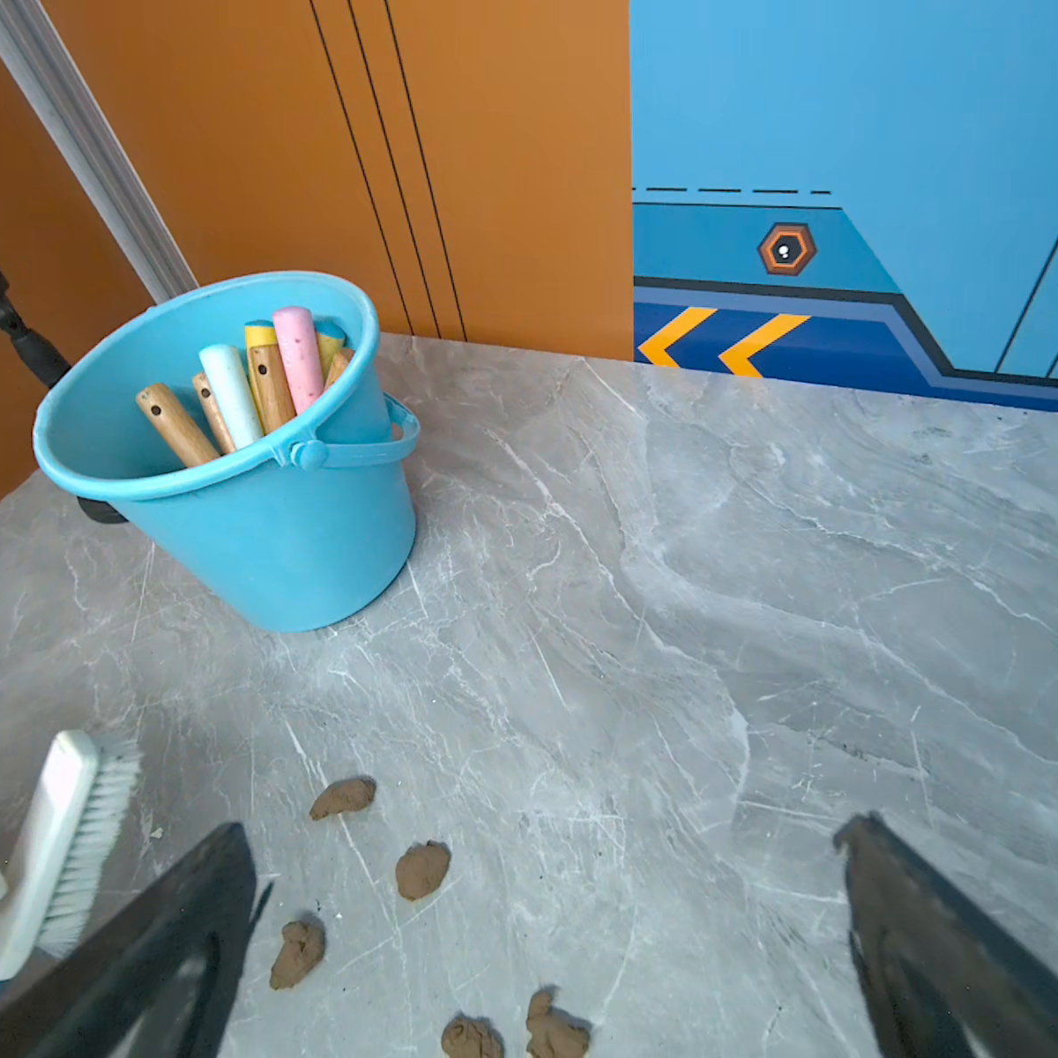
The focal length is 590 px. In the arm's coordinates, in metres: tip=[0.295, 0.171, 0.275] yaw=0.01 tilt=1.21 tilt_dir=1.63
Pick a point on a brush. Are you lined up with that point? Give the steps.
Brush: pixel (55, 824)
Going straight down, the gripper lands at: (621, 1023)
Error right in the picture ≈ -0.228 m
Error up in the picture ≈ 0.049 m
Picture right, in the arm's axes = (cos(yaw), sin(yaw)) = (cos(0.01), sin(0.01)) = (1.000, 0.010)
Picture up, in the arm's axes = (-sin(yaw), cos(yaw)) = (-0.010, 1.000)
Move = error right * picture right + error up * picture up = -0.228 * (1.000, 0.010) + 0.049 * (-0.010, 1.000) = (-0.228, 0.047) m
Target = tip + move = (0.295, 0.171) + (-0.228, 0.047) = (0.067, 0.218) m
Distance to move = sqrt((-0.228)^2 + 0.047^2) = 0.233 m
Lined up (within 0.02 m)? 0.233 >= 0.02, so no
